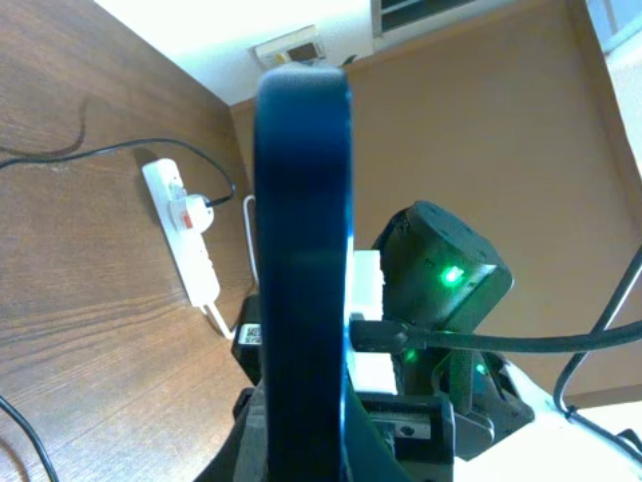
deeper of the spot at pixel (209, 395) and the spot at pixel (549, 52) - The spot at pixel (549, 52)
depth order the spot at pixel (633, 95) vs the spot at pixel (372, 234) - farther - The spot at pixel (633, 95)
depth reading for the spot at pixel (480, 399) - 264 mm
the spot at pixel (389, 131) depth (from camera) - 969 mm
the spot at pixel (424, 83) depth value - 959 mm
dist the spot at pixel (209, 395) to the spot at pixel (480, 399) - 412 mm
